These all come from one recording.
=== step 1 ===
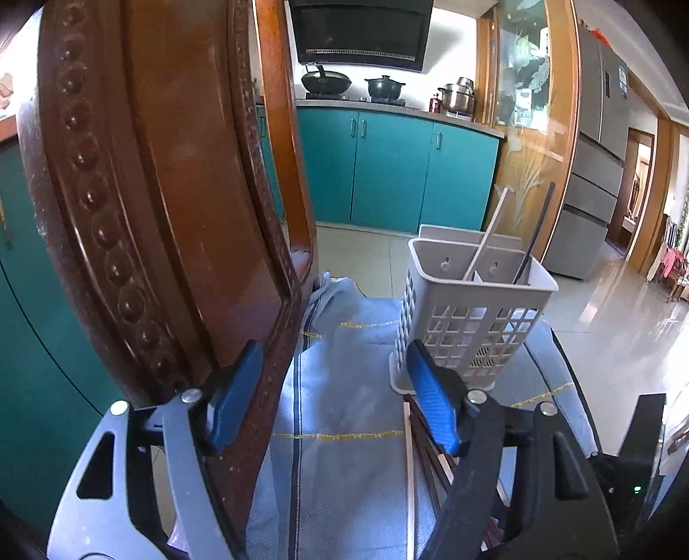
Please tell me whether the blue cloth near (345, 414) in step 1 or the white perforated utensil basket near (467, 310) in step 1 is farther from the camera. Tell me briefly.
I'd go with the blue cloth.

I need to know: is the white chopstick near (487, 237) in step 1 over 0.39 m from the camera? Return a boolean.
false

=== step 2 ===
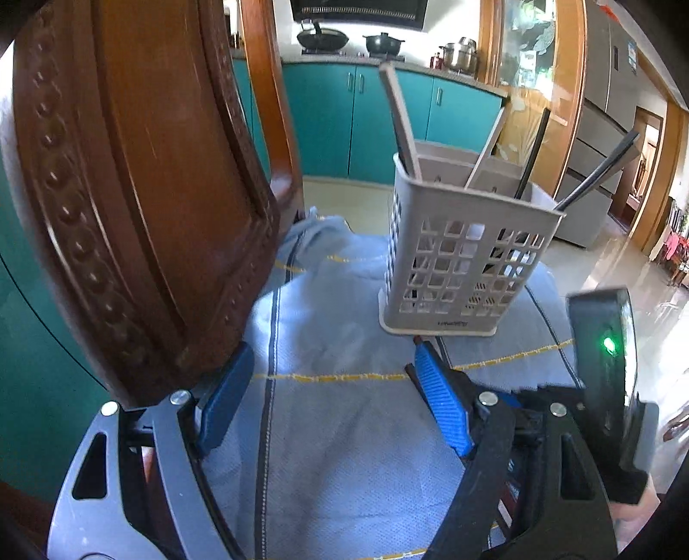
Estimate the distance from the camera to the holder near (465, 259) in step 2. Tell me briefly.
0.19 m.

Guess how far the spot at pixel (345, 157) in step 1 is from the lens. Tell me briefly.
Looks like 1.42 m.

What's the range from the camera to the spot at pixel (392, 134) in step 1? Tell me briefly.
It's 1.30 m away.

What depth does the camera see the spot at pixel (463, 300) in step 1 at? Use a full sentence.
The camera is 0.19 m from the spot at pixel (463, 300) in step 1.

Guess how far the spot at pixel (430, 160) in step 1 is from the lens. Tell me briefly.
It's about 1.35 m away.

